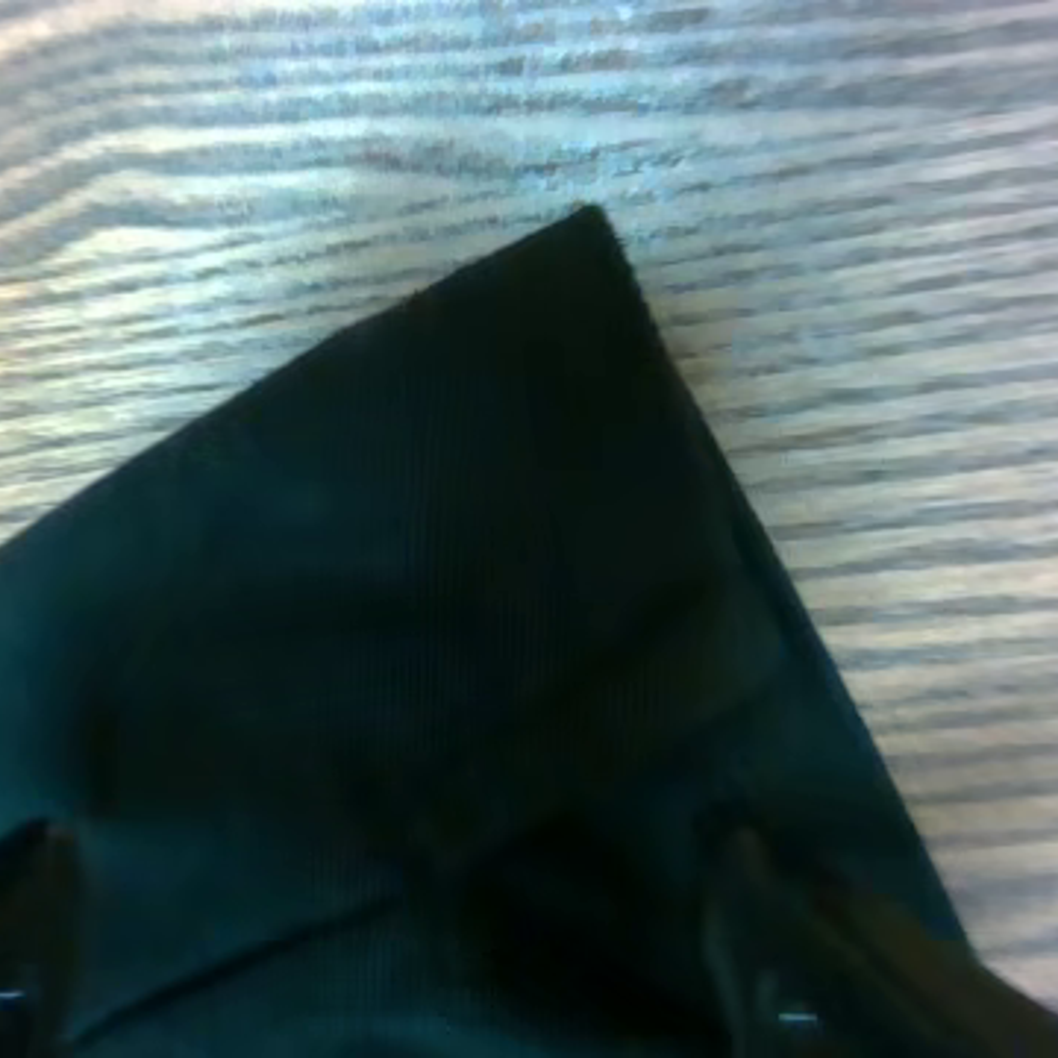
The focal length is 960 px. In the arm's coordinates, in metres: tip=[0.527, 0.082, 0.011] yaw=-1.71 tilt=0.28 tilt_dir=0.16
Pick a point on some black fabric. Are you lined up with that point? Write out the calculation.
Black fabric: pixel (386, 662)
Where the gripper would land: (400, 830)
Offset right in the picture ≈ -0.002 m
Offset up in the picture ≈ 0.019 m
Picture right, in the arm's axes = (cos(yaw), sin(yaw)) = (cos(-1.71), sin(-1.71)) = (-0.139, -0.990)
Picture up, in the arm's axes = (-sin(yaw), cos(yaw)) = (0.990, -0.139)
Move = offset right × picture right + offset up × picture up = -0.002 × (-0.139, -0.990) + 0.019 × (0.990, -0.139) = (0.019, -0.001) m
Goal = tip + move = (0.527, 0.082) + (0.019, -0.001) = (0.546, 0.081) m
Distance to move = √(0.019² + (-0.001)²) = 0.019 m
Lined up (within 0.02 m)? 0.019 < 0.02, so yes
